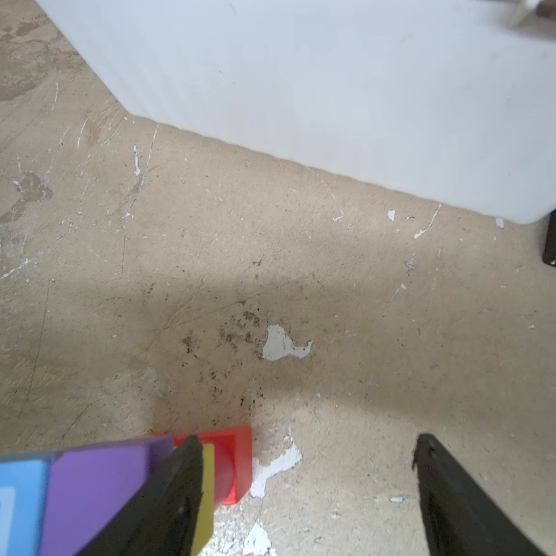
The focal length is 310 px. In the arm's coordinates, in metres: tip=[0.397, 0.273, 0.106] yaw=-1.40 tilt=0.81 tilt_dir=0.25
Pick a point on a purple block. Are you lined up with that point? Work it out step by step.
Purple block: at (97, 476)
Spot straight below the gripper: (316, 424)
Offset right in the picture ≈ -0.055 m
Offset up in the picture ≈ -0.004 m
Picture right, in the arm's axes = (cos(yaw), sin(yaw)) = (cos(-1.40), sin(-1.40)) = (0.170, -0.985)
Picture up, in the arm's axes = (-sin(yaw), cos(yaw)) = (0.985, 0.170)
Move = offset right × picture right + offset up × picture up = -0.055 × (0.170, -0.985) + (-0.004) × (0.985, 0.170) = (-0.013, 0.053) m
Target = tip + move = (0.397, 0.273) + (-0.013, 0.053) = (0.384, 0.326) m
Length of the move = √((-0.013)² + 0.053²) = 0.055 m
Lined up (within 0.02 m)? 0.055 ≥ 0.02, so no
